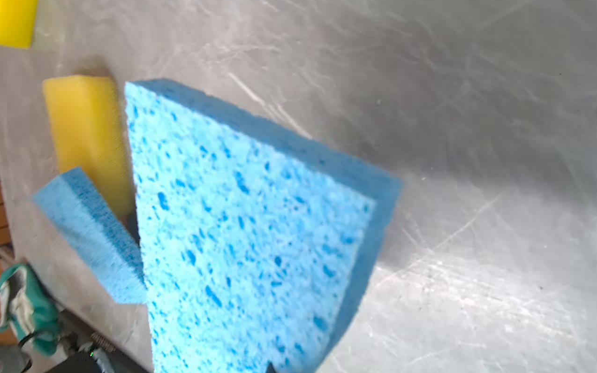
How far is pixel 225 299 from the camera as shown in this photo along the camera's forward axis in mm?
86

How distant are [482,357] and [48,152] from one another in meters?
0.438

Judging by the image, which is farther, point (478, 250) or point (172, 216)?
point (478, 250)

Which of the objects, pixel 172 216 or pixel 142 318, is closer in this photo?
pixel 172 216

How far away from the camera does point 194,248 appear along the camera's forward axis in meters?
0.088

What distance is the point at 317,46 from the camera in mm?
168

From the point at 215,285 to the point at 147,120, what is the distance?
4.6 cm

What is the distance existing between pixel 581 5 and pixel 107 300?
0.433 meters

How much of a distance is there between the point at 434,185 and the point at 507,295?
0.185 feet

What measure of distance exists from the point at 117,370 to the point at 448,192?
39.3 centimetres

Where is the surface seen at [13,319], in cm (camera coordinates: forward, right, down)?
(46.2, -43.5, 19.1)

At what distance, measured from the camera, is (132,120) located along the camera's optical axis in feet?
0.290

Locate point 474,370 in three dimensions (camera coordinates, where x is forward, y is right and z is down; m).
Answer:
(0.159, 0.088, 0.087)

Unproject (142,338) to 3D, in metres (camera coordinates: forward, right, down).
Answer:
(0.324, -0.166, 0.151)

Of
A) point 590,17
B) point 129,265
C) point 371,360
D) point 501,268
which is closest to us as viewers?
point 590,17

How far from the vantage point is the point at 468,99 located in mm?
139

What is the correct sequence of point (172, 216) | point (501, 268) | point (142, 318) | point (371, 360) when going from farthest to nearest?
1. point (142, 318)
2. point (371, 360)
3. point (501, 268)
4. point (172, 216)

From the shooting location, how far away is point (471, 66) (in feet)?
0.447

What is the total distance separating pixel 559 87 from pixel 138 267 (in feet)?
0.945

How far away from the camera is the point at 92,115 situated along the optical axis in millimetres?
249

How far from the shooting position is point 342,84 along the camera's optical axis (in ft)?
0.542

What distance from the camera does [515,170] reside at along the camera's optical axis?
0.444ft

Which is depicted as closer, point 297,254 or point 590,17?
point 297,254
